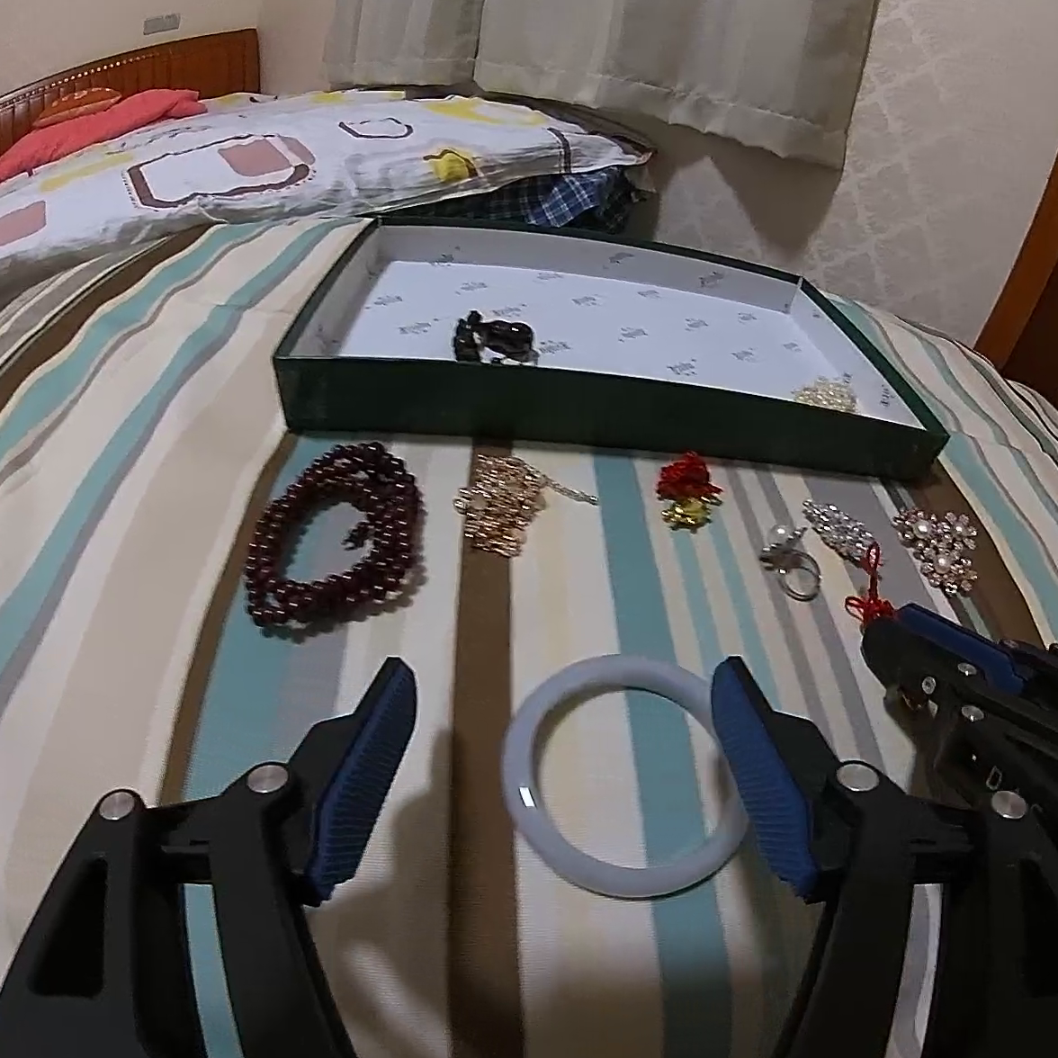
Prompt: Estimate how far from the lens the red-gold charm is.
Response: 22 centimetres.

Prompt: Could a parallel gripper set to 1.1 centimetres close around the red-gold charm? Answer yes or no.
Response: No.

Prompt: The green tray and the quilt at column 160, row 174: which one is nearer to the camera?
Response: The green tray.

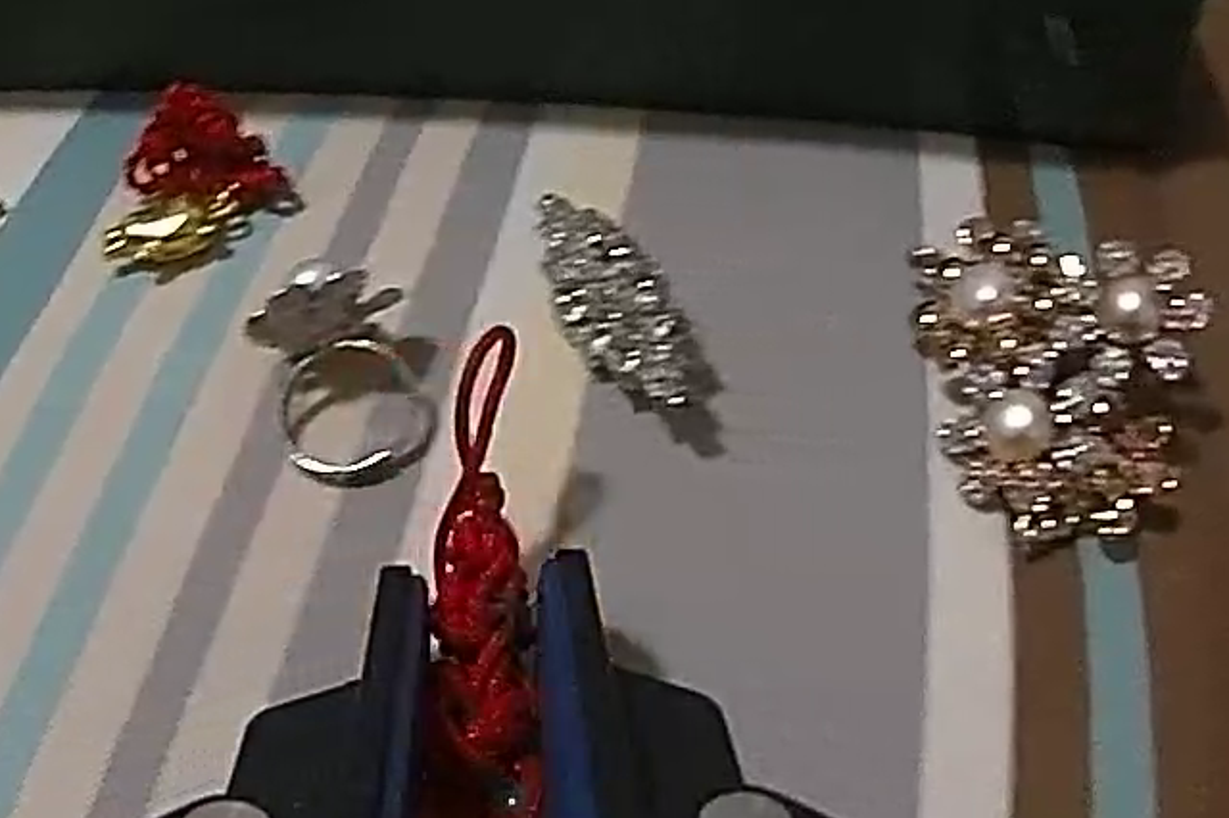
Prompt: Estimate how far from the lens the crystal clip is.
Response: 16 centimetres.

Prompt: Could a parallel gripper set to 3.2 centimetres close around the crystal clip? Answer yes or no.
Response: Yes.

